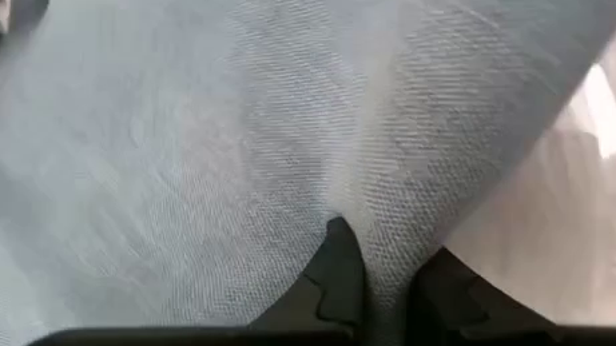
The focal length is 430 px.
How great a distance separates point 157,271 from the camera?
175 mm

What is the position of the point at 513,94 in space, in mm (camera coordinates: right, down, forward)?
(50, -19, 101)

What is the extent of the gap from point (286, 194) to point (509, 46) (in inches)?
3.08

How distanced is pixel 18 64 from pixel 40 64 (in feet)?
0.055

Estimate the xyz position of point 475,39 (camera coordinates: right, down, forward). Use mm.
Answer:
(42, -33, 105)

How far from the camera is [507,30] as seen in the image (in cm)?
10.3

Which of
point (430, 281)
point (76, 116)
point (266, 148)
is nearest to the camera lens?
point (430, 281)

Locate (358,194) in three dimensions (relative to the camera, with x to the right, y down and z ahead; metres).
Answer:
(0.012, 0.005, 0.097)

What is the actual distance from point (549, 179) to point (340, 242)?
0.111 m

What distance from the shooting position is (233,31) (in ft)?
0.539

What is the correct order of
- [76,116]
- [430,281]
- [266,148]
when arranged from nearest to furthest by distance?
1. [430,281]
2. [266,148]
3. [76,116]

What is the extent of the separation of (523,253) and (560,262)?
1.3cm

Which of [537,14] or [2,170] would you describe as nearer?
[537,14]

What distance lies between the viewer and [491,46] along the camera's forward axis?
0.339 feet

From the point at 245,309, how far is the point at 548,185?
120mm

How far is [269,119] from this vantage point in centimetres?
15.1

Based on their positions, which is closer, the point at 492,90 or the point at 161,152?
the point at 492,90

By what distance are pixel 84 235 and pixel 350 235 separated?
0.156 m

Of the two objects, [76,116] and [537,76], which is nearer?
[537,76]

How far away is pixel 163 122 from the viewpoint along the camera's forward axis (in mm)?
181

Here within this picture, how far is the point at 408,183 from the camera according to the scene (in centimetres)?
9.3

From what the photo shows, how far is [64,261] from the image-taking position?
8.18 inches

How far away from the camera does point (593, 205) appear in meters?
0.151
